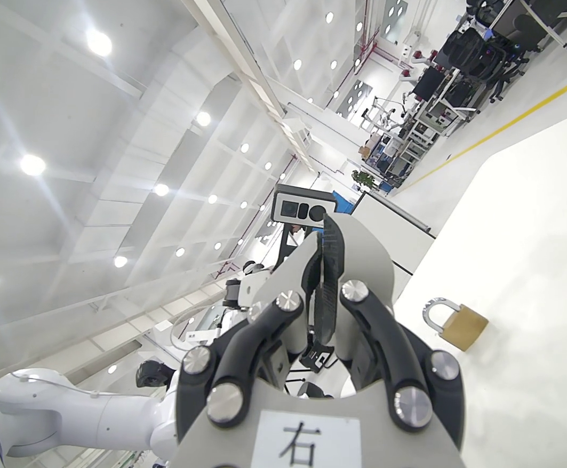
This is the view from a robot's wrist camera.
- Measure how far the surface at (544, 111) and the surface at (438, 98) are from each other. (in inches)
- 96.7in
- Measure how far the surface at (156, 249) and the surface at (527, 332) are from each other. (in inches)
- 190.8in
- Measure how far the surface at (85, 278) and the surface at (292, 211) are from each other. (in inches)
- 171.8in
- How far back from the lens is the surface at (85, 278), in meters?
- 3.621m
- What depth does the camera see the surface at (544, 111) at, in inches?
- 69.0in
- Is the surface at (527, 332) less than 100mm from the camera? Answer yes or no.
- no
